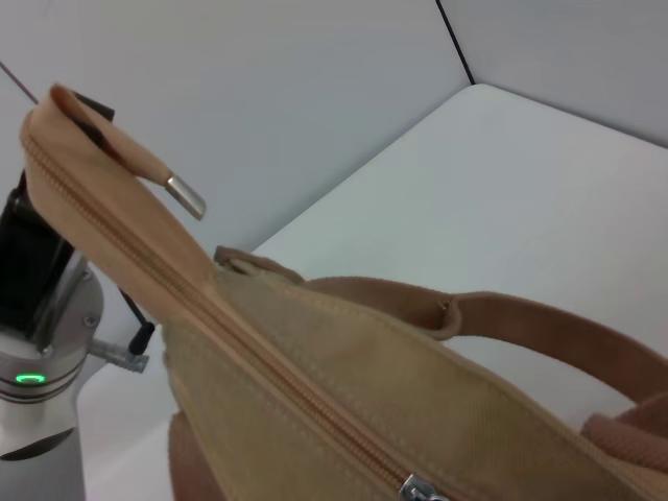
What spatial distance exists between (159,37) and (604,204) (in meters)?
0.431

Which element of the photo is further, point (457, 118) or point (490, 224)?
point (457, 118)

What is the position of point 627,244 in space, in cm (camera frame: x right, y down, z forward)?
(21.3, -0.5, 47.2)

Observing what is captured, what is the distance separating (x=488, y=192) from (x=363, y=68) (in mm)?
219

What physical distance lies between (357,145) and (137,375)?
357 millimetres

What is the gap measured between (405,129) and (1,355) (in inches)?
21.92

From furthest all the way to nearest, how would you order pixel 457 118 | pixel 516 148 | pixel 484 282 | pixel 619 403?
1. pixel 457 118
2. pixel 516 148
3. pixel 484 282
4. pixel 619 403

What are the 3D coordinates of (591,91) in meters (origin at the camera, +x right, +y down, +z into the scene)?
(0.230, -0.147, 0.584)

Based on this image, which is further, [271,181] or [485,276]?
[271,181]

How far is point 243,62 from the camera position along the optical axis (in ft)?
2.132

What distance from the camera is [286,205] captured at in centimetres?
75.0

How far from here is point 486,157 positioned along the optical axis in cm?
62.6

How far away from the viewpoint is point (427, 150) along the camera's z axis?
0.687 m

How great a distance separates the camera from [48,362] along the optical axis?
0.298m

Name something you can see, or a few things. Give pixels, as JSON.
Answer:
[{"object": "zipper", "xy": [241, 360]}]

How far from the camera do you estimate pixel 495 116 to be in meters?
0.666

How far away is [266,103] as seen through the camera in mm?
681

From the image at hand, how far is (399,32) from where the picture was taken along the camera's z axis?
0.699 m
